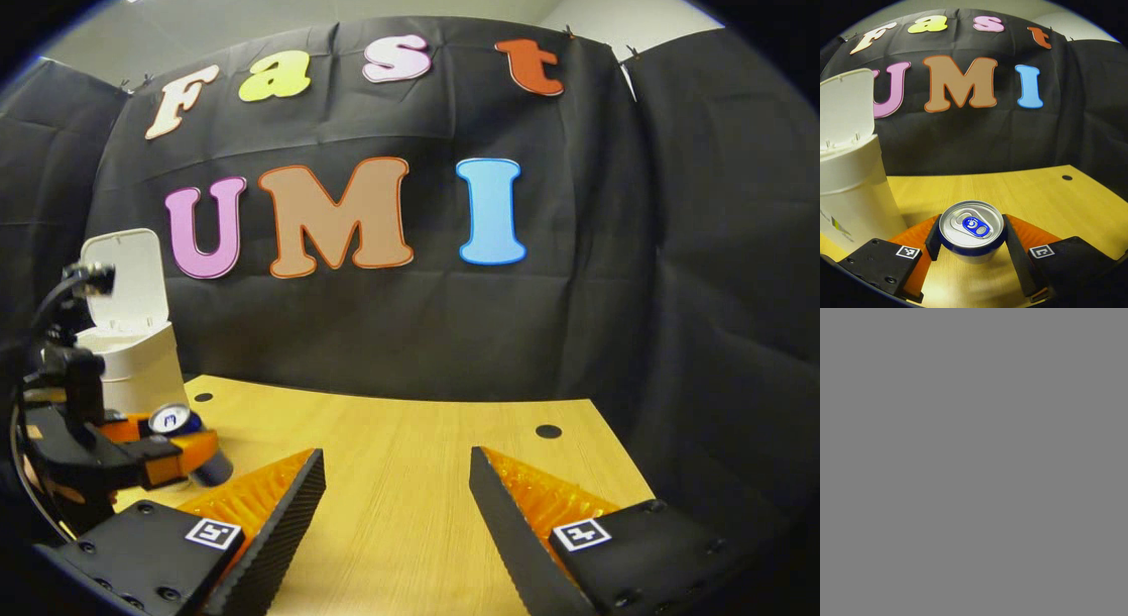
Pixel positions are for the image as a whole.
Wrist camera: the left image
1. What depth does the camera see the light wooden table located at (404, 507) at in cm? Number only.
35.1
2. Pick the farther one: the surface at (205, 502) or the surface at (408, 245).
surface at (408, 245)
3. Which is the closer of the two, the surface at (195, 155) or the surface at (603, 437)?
surface at (603, 437)
